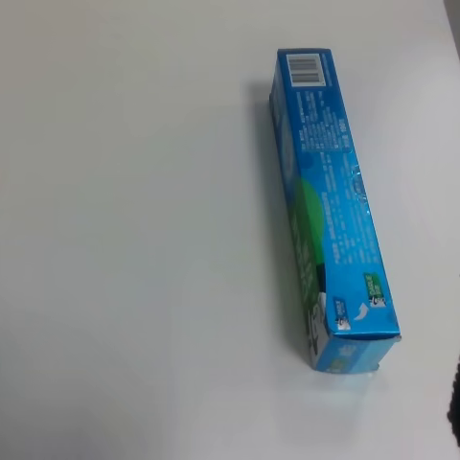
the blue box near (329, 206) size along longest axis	0.243 meters
